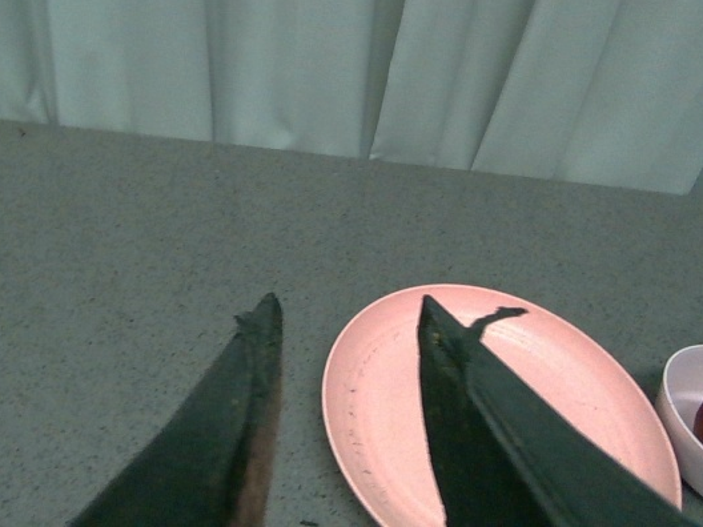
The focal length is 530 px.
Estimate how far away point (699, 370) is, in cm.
39.1
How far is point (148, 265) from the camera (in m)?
0.493
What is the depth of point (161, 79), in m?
0.646
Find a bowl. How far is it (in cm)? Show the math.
Pixel: (691, 370)
Endpoints: (687, 348), (687, 482)
Apparent span = 482 - 348 = 134 px
True span ≈ 9.3 cm
Depth = focal length × true span / apparent span = 530 × 9.3 / 134 = 36.8 cm
